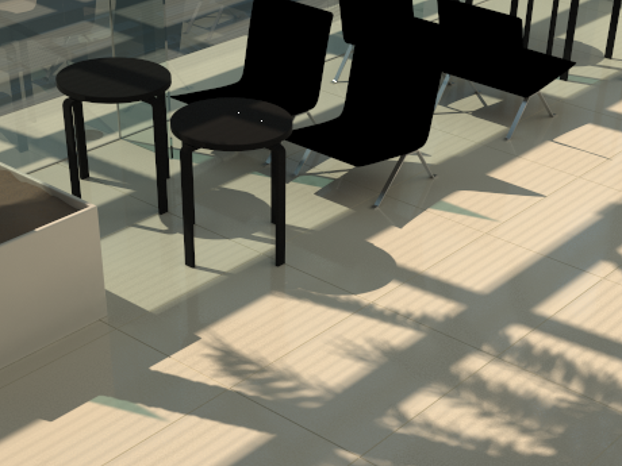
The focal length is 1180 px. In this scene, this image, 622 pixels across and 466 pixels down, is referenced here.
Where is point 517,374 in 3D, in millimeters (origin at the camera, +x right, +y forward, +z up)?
(1047, 5920, -718)

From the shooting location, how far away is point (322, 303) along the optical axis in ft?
21.4

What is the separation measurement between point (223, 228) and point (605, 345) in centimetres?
243

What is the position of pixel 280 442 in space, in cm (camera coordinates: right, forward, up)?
(-14, 538, -97)

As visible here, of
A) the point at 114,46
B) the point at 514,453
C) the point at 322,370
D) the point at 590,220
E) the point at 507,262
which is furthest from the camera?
the point at 114,46

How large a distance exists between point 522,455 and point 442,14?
4.19 metres

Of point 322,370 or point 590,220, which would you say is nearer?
point 322,370

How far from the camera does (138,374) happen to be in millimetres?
5853

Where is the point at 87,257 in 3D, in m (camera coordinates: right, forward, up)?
(-1.14, 6.10, -0.13)

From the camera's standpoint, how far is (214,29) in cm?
884

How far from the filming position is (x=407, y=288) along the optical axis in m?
6.68

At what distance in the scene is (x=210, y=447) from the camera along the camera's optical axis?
533 centimetres

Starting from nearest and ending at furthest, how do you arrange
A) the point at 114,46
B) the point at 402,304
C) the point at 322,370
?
the point at 322,370, the point at 402,304, the point at 114,46

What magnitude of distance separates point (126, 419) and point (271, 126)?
198cm

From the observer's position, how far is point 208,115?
22.3 ft

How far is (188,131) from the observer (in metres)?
6.60

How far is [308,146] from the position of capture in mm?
7544

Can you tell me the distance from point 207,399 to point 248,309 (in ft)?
2.83

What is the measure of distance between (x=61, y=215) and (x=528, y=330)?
2.51m

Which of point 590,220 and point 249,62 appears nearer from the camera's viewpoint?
point 590,220

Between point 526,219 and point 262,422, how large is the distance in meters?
2.71

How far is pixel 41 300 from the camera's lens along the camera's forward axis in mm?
5938

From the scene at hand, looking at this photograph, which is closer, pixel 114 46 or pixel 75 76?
pixel 75 76
